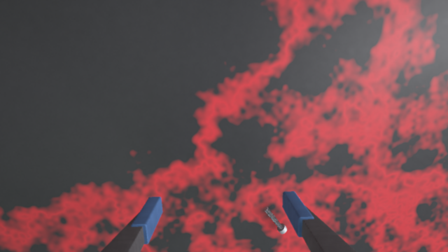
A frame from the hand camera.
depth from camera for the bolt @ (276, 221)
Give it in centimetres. around 16.6 cm
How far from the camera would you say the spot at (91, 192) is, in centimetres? around 15.4 cm
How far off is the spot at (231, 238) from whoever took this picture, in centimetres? around 17.2 cm
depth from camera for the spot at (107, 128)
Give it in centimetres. around 14.5 cm
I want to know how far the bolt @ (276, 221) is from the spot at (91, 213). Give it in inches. around 6.1 in
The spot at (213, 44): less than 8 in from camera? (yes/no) yes
